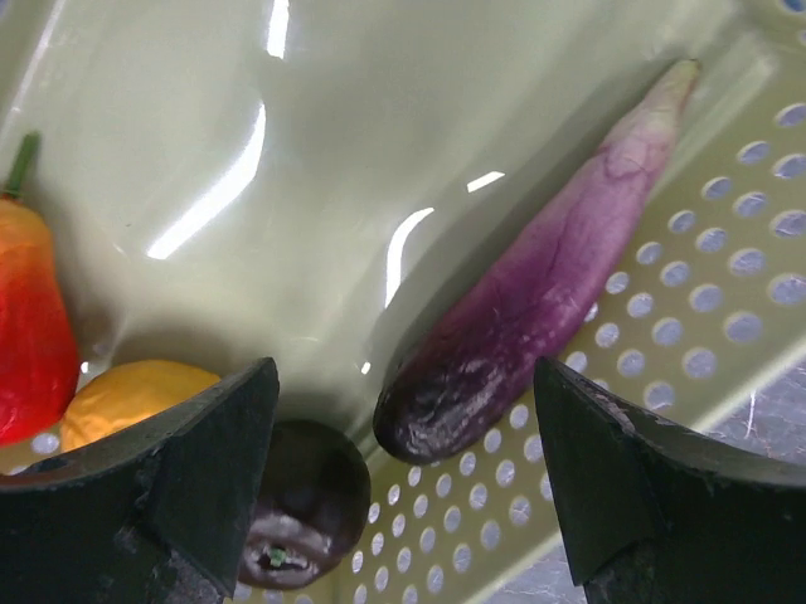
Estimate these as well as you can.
A horizontal line sweeps up the photo from the bottom edge. Which of the dark purple eggplant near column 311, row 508 or the purple veggie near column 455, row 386 does it touch first? Answer: the dark purple eggplant
Would the left-right distance between the purple veggie and the dark purple eggplant start shrinking if the purple veggie rolled toward the right of the picture? Answer: no
Along the camera's left-right direction, which way would the dark purple eggplant have to move to get farther from the purple veggie: left or right? Answer: left
Scanning the photo from top to bottom, which of the dark purple eggplant or the purple veggie would you reach last? Answer: the dark purple eggplant
